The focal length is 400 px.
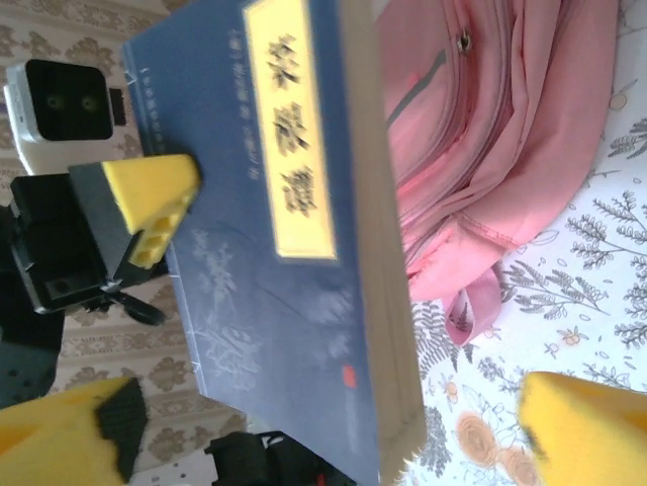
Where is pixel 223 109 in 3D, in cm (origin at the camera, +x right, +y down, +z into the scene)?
(-4.1, -5.2, 15.5)

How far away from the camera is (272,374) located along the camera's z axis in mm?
171

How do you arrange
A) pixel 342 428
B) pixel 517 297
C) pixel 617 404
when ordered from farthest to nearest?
pixel 517 297 → pixel 342 428 → pixel 617 404

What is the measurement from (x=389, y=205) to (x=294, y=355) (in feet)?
0.237

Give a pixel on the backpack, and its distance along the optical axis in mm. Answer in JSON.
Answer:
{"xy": [505, 132], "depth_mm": 235}

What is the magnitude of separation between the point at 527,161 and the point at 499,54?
6.8 centimetres

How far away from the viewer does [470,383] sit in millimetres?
325

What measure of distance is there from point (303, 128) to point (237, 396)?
135mm

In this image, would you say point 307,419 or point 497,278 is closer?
point 307,419

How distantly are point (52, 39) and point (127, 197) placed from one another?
66.0 cm

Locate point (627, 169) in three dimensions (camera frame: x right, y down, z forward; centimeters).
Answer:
(17.5, -4.2, 22.7)

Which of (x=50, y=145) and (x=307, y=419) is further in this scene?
(x=50, y=145)

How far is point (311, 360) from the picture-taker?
0.496 ft

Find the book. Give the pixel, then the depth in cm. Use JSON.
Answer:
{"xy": [293, 294], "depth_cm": 15.1}

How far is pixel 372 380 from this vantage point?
0.131 m

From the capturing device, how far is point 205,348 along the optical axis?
20.2 centimetres

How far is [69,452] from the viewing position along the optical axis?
6.8cm

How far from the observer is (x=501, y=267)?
11.78 inches

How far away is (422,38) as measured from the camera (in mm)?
289
